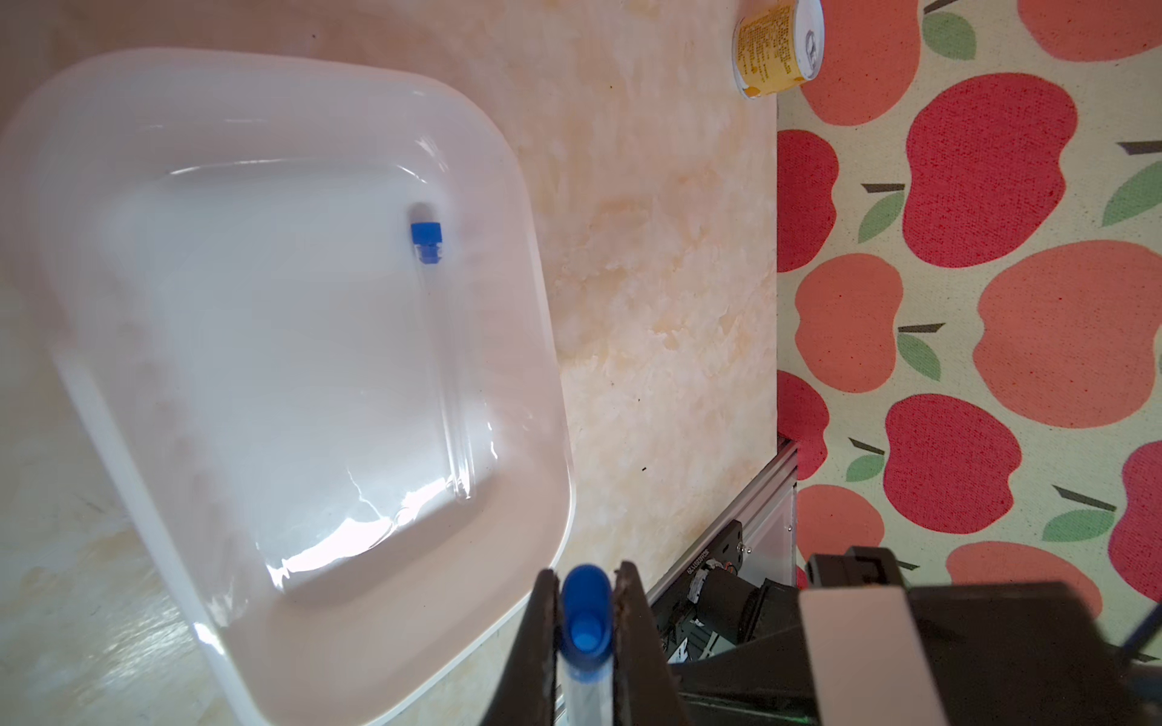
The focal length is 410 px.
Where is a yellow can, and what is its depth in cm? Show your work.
Pixel: (781, 36)
Edges: (733, 49), (823, 49)
Size in the image = 823 - 733 = 90 px
Physical size ≈ 9.2 cm
Depth = focal length × physical size / size in the image = 410 × 9.2 / 90 = 41.9 cm
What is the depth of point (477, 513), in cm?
26.7
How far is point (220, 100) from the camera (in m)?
0.132
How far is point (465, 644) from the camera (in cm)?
21.0
